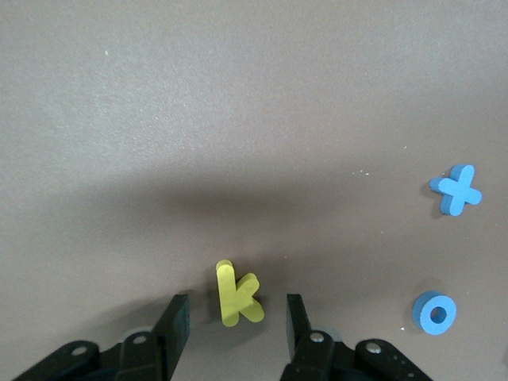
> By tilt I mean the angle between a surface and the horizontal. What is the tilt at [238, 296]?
3°.
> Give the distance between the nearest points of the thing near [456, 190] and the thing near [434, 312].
5 cm.
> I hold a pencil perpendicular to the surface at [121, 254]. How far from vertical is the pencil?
0°.
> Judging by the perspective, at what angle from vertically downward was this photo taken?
12°.
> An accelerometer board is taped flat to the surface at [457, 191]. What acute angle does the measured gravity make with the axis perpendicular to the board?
4°.
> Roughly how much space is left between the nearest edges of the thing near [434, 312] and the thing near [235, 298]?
9 cm.
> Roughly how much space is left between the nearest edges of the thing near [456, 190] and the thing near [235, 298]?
11 cm.
